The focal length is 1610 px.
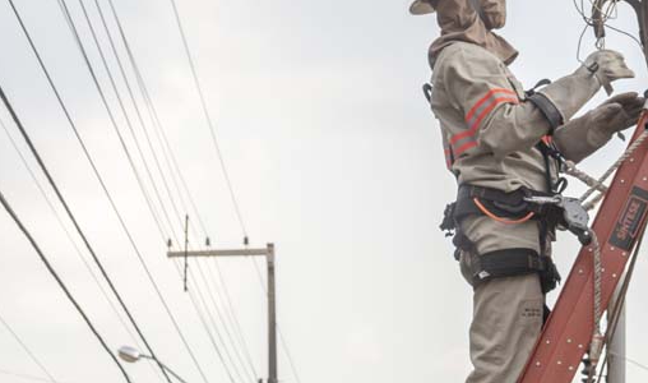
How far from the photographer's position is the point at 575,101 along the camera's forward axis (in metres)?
6.34

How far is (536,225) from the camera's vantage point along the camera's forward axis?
21.0 ft

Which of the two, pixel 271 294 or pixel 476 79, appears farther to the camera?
pixel 271 294

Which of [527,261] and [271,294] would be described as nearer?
[527,261]

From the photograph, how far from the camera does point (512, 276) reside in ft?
20.8

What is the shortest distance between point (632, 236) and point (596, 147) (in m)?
0.53

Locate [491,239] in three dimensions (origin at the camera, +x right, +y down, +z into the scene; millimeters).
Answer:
(660, 189, 6364)

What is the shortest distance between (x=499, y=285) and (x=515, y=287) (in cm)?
7

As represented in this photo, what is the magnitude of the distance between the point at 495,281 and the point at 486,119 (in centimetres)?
64

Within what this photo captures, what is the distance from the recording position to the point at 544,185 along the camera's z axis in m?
6.62

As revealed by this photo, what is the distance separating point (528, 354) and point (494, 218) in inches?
21.7

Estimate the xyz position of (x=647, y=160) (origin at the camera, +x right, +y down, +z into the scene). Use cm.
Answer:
(124, -12, 625)

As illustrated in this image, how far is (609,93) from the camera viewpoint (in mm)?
6562

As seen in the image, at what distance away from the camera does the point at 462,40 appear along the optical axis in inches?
266

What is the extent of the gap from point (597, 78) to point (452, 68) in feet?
1.89

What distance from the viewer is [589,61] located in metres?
6.44

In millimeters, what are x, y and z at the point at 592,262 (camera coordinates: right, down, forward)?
(1042, 276, 6289)

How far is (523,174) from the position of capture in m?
6.53

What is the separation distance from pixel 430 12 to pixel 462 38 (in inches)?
12.5

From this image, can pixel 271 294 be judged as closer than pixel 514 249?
No

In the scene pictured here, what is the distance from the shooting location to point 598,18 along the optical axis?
7.56 metres
